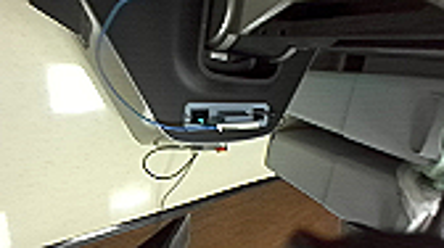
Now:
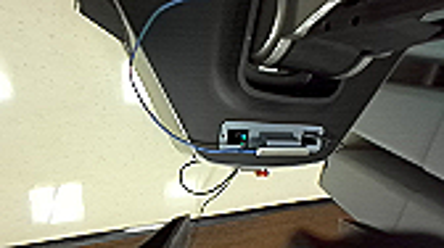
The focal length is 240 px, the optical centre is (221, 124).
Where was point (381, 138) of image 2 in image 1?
[310, 115]
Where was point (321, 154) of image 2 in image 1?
[267, 128]
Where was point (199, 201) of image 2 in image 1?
[159, 194]
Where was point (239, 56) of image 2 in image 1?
[197, 42]
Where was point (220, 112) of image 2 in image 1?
[183, 93]
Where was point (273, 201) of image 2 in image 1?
[227, 186]
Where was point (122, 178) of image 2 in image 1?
[76, 181]
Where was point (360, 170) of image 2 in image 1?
[297, 145]
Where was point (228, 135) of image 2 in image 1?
[191, 115]
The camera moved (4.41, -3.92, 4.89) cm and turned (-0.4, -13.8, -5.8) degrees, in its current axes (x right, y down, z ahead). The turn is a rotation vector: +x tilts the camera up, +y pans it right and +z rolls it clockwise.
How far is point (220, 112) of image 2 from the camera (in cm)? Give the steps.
In image 1: (183, 93)
Lens distortion: small
Corrected for the turn = (183, 93) rotated by (0.4, 13.8, 5.8) degrees = (244, 91)
Parallax in x = 244 - 220 = 24 px
Pixels from centre = 244 - 221 = 23 px
Depth = (focal length * move right - pixels from centre * move ahead) / parallax = (240 * 4.41 - 23 * 4.89) / 24 = (1058.4 - 112.47) / 24 = 945.93 / 24 = 39.4 cm
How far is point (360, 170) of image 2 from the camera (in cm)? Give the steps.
In image 1: (297, 145)
Lens distortion: small
Corrected for the turn = (297, 145) rotated by (0.4, 13.8, 5.8) degrees = (364, 157)
Parallax in y = 157 - 170 = -13 px
Pixels from centre = 157 - 124 = 33 px
Depth = (focal length * move down - pixels from centre * move ahead) / parallax = (240 * (-3.92) - 33 * 4.89) / (-13) = (-940.8 - 161.37) / (-13) = -1102.17 / (-13) = 84.8 cm
